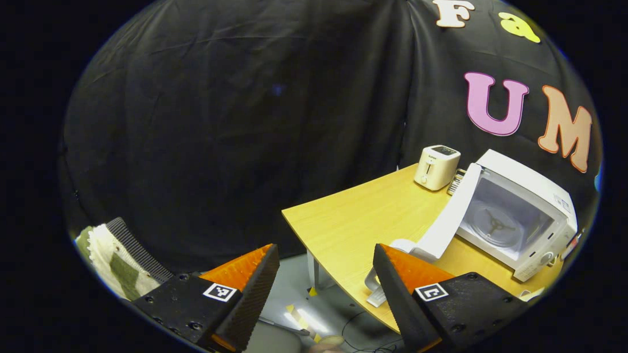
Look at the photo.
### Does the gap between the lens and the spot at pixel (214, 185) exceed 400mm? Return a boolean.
true

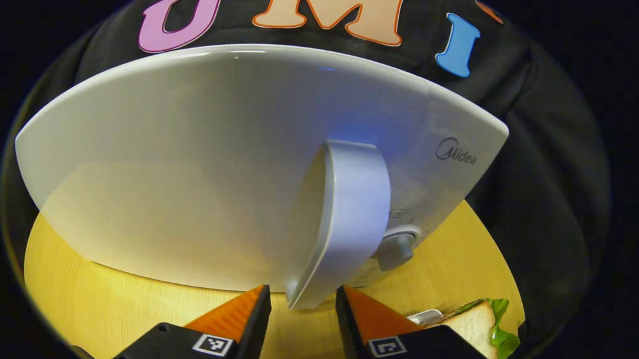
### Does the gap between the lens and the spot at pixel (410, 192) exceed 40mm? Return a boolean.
true

